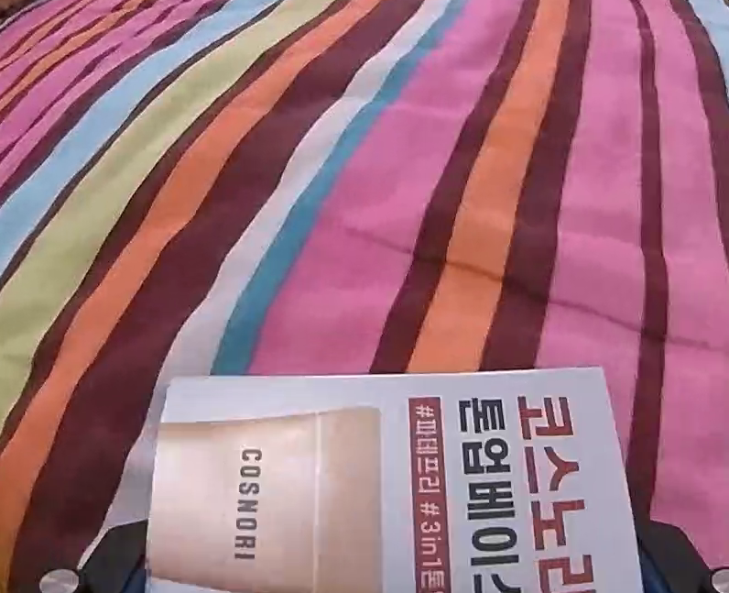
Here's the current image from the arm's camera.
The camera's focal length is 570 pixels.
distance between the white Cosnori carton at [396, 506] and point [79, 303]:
12 cm.
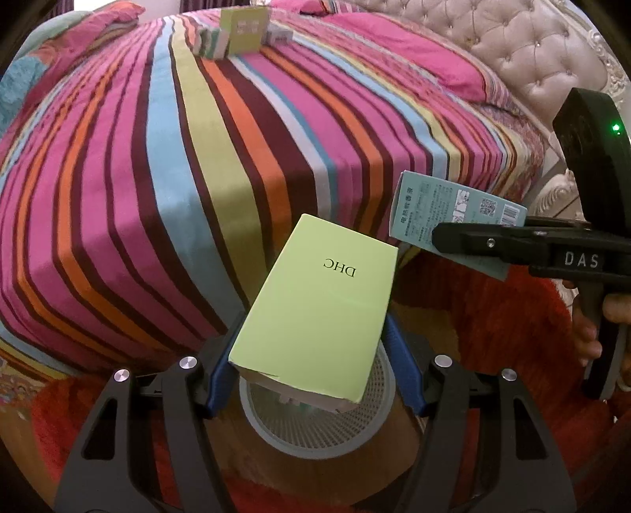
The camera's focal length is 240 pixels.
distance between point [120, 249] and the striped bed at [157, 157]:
7 cm.
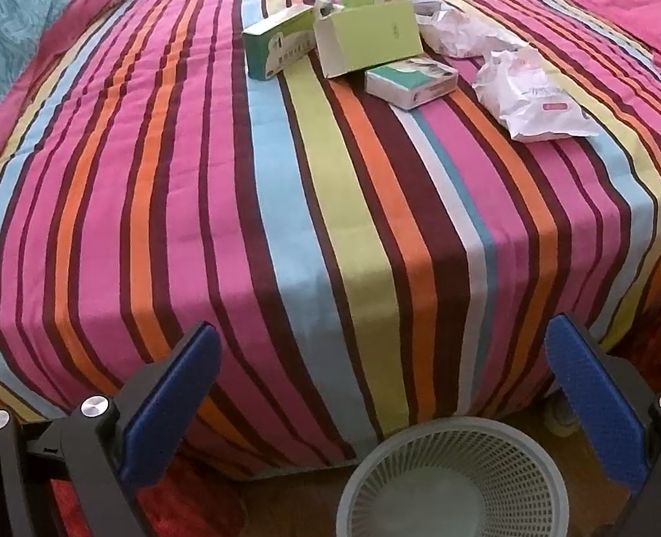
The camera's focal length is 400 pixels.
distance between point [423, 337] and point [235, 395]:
14 cm.
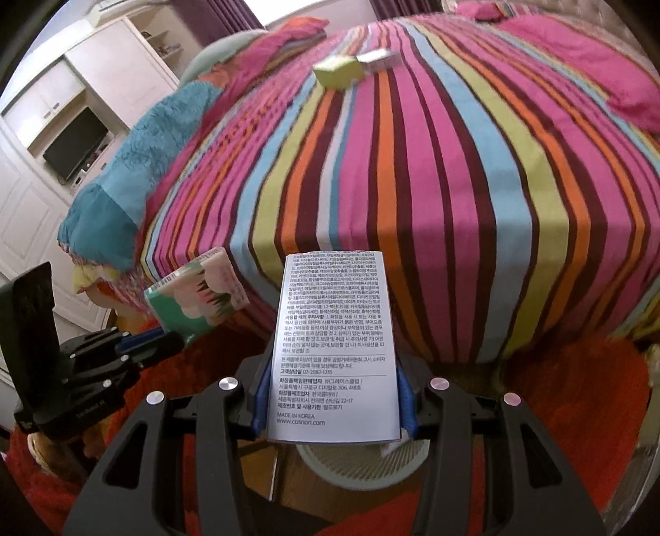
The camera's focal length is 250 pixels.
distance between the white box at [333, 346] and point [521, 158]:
22 cm.
